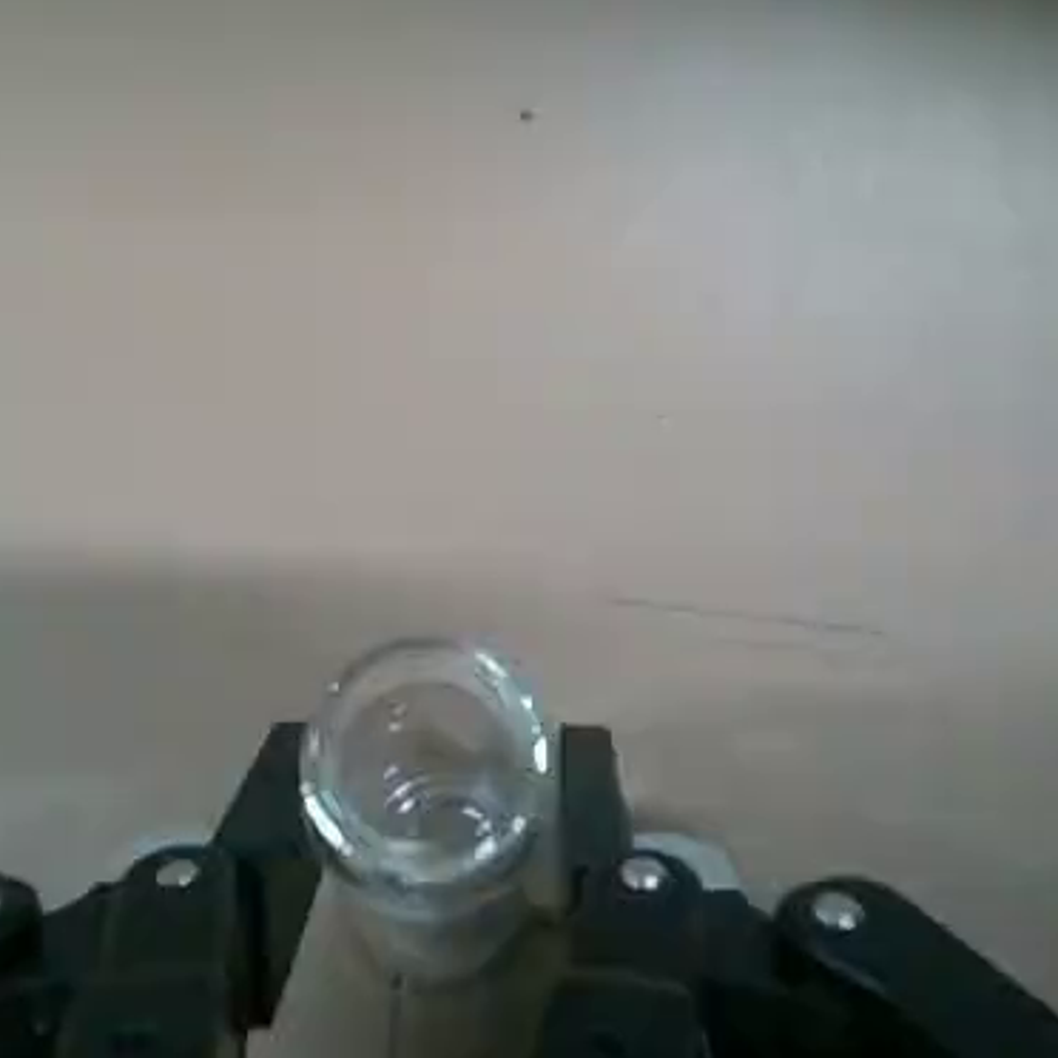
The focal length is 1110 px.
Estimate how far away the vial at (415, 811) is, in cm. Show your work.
Actual size ≈ 2.6 cm
Edge pixels: (305, 811), (547, 811)
Size in pixels = 547 - 305 = 242 px
Distance from the camera = focal length × actual size / size in pixels = 1110 × 2.6 / 242 = 11.9 cm
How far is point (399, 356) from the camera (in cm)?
21.4
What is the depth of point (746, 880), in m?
0.166
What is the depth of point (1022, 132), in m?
0.244
